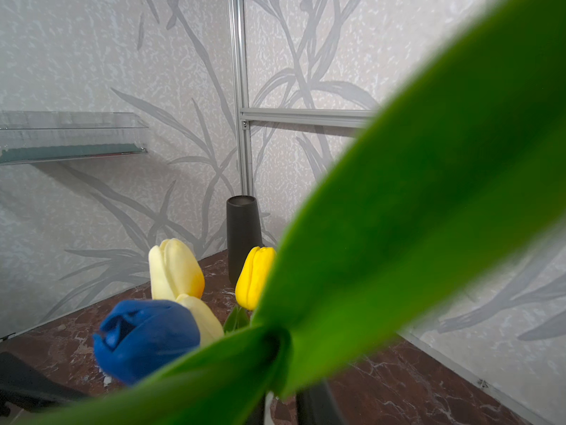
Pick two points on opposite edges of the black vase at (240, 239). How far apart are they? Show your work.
True size ≈ 8.2 cm
Edges: (227, 240), (261, 239)
Apparent size = √((261 − 227)² + (240 − 239)²) = 34 px
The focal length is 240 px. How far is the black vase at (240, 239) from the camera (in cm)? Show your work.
Distance = focal length × true size ÷ apparent size = 240 × 8.2 ÷ 34 = 57.9 cm
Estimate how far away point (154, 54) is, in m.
0.586
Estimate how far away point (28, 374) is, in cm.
17.2
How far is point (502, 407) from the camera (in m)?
0.369
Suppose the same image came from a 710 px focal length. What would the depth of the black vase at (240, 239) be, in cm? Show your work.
Distance = focal length × true size ÷ apparent size = 710 × 8.2 ÷ 34 = 171.2 cm
